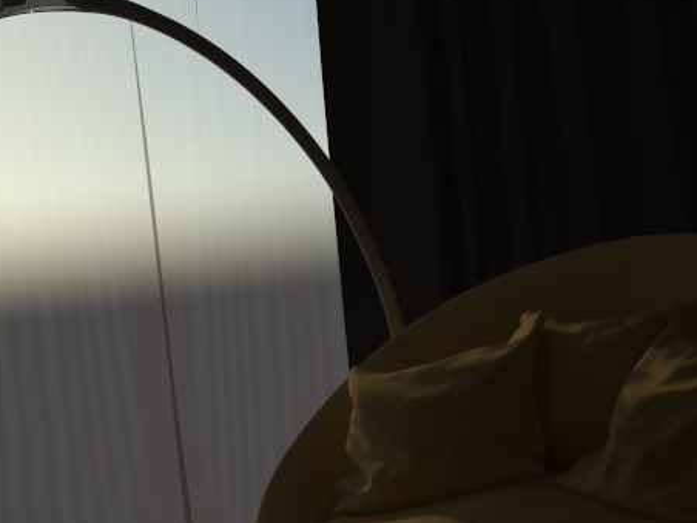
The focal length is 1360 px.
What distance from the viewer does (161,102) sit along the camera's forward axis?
494cm

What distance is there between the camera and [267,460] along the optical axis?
4991 mm

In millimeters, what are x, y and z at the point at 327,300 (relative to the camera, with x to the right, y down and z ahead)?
(-74, 143, 5087)

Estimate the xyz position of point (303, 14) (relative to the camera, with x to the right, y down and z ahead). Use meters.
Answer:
(-0.17, -0.92, 5.07)

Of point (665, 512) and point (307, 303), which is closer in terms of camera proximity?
point (665, 512)

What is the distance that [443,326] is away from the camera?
370 centimetres

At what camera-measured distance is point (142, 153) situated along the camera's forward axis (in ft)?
16.1

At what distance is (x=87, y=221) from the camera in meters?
4.85

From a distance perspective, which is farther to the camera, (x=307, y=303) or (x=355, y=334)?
(x=307, y=303)

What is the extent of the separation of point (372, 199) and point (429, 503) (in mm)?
1812

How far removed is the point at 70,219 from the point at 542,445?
7.48 feet

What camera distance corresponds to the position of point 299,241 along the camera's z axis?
5031 mm

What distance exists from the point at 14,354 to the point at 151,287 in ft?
1.69

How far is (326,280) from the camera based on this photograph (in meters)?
5.09

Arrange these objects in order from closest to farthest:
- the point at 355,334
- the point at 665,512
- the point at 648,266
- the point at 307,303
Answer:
the point at 665,512 < the point at 648,266 < the point at 355,334 < the point at 307,303

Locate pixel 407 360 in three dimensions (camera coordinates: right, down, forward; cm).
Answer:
(16, 27, 367)

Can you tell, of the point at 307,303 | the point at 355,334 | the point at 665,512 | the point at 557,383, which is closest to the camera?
the point at 665,512

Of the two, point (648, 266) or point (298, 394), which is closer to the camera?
point (648, 266)

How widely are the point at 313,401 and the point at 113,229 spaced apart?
0.95 m

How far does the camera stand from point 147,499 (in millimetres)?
4857

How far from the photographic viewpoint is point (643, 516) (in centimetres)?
275

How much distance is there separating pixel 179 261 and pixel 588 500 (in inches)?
95.8

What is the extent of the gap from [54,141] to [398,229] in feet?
4.06
